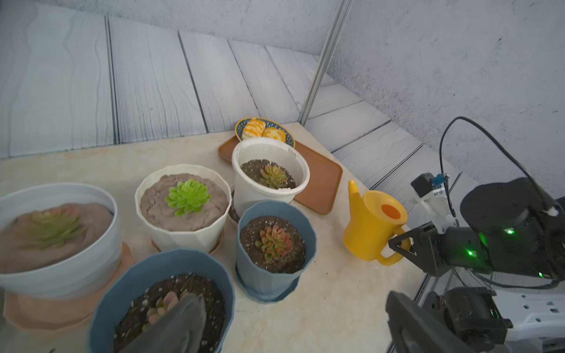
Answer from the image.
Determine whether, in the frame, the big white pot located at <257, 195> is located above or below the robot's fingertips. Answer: above
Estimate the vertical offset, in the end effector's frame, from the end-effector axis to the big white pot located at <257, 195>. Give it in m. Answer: 0.099 down
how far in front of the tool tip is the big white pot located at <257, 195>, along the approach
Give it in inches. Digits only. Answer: 10.7
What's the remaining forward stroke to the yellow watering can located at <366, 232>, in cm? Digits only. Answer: 25.6
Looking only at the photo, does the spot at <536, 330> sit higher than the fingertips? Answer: no
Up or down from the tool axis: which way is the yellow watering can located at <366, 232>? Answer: down
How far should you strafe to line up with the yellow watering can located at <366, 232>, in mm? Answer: 157 right
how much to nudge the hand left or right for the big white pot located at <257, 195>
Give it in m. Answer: 0.062 left
